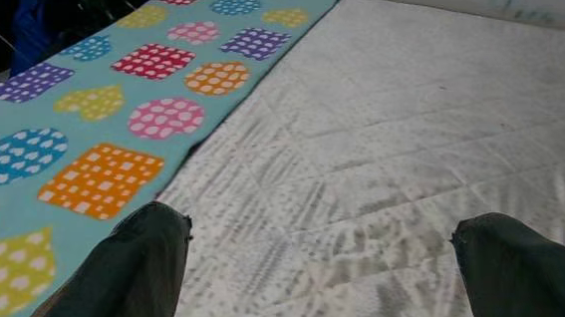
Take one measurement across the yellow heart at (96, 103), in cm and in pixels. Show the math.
Actual size: about 11.6 cm
Edge pixels: (55, 110), (123, 100)
Apparent size = sqrt((123 - 55)^2 + (110 - 100)^2) = 69 px
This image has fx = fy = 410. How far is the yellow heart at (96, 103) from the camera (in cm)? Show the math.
Depth = focal length * actual size / apparent size = 410 * 11.6 / 69 = 68.9 cm
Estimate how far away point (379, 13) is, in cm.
105.6
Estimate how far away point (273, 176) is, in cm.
60.5
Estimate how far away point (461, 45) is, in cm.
93.2
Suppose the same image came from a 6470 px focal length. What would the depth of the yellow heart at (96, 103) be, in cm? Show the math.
Depth = focal length * actual size / apparent size = 6470 * 11.6 / 69 = 1087.7 cm
